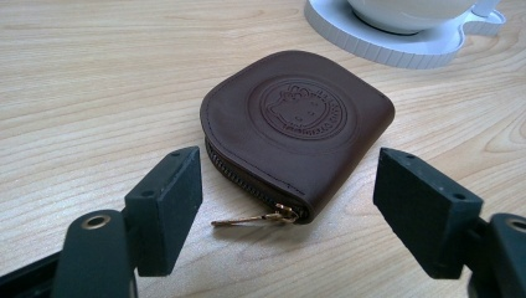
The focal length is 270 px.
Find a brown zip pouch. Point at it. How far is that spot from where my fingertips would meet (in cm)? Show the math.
Where the fingertips would meet: at (286, 167), depth ≈ 11.4 cm
Brown zip pouch: at (297, 118), depth ≈ 14.7 cm
Ahead = object depth - fingertip depth = 14.7 - 11.4 = 3.3 cm
Right of the fingertips ≈ 0.9 cm
Down from the fingertips ≈ -2.4 cm
Straight-line distance = √(ahead² + right² + down²) = √(3.3² + 0.9² + (-2.4)²) = 4.2 cm
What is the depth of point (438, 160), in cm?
17.8
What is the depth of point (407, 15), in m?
0.232
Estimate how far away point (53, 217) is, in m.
0.121
